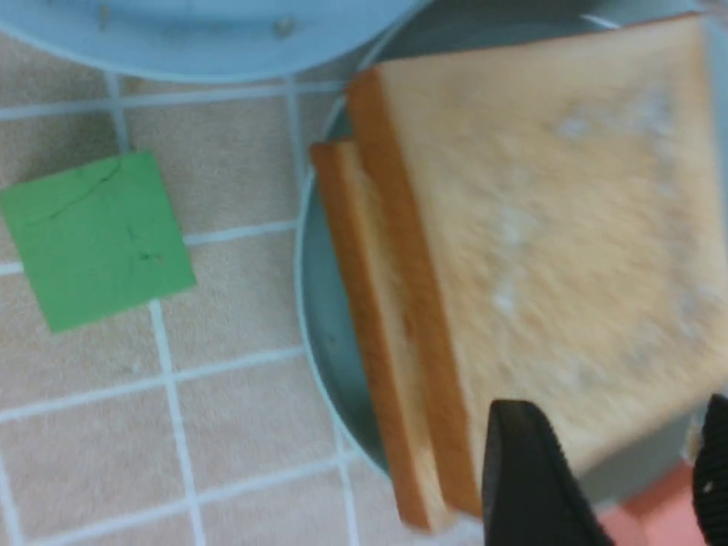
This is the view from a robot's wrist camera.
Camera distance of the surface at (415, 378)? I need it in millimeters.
186
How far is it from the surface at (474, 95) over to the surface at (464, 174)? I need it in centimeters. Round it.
2
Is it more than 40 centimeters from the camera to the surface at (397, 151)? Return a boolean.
False
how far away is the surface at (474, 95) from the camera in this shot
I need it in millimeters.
167
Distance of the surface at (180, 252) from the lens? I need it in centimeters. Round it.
17
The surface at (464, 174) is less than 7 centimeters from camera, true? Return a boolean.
False
